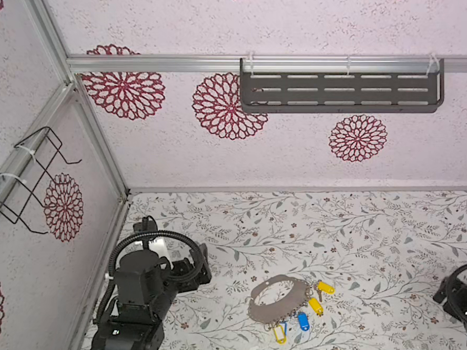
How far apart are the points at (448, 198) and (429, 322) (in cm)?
44.8
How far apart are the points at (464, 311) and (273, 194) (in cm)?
67.3
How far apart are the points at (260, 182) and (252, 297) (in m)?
0.429
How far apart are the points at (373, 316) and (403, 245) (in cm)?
24.8
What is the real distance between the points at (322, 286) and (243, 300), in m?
0.207
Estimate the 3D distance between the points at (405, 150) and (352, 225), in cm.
28.1
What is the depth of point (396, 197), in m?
1.225
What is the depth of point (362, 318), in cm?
96.5
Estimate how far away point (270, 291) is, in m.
1.012
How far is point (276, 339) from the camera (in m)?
0.926
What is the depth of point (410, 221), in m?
1.161
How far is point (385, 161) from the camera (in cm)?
121.8
